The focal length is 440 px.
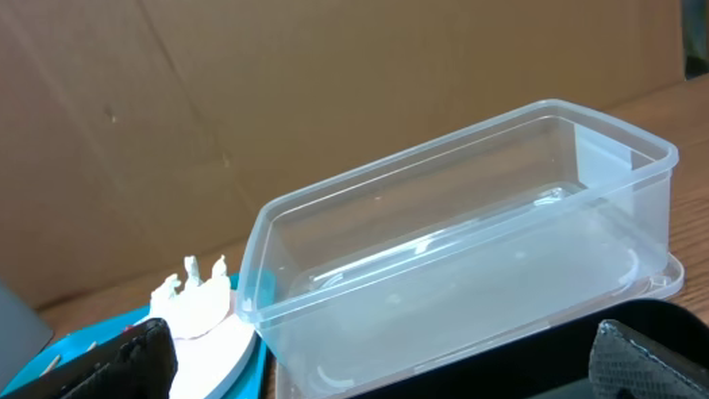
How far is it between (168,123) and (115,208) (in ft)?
0.49

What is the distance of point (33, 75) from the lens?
0.55 m

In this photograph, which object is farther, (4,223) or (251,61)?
(4,223)

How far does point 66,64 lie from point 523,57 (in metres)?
0.58

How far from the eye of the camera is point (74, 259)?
0.66 meters

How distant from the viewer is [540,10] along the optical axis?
544 mm

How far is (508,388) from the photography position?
10.62 inches

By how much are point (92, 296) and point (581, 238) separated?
674 mm

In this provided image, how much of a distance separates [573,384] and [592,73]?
1.553 ft

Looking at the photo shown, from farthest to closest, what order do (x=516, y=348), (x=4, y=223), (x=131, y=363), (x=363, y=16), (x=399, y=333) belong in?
(x=4, y=223), (x=363, y=16), (x=399, y=333), (x=516, y=348), (x=131, y=363)

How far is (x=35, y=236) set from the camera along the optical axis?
2.097ft

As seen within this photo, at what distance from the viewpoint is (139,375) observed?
0.281 ft

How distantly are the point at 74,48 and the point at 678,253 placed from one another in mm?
663

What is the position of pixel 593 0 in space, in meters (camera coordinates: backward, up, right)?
(-0.542, 0.260, 0.313)

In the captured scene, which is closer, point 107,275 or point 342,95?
point 342,95

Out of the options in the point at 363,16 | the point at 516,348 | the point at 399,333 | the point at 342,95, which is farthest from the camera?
the point at 342,95

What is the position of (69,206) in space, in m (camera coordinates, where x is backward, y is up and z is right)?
(-0.622, -0.008, -0.389)

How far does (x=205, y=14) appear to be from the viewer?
528 millimetres

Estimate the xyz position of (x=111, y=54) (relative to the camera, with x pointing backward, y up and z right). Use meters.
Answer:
(-0.541, 0.176, -0.295)

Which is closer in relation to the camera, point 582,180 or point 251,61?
point 582,180

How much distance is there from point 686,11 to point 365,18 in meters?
0.45

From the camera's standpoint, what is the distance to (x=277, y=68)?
55.9 centimetres

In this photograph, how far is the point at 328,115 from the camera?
0.59m
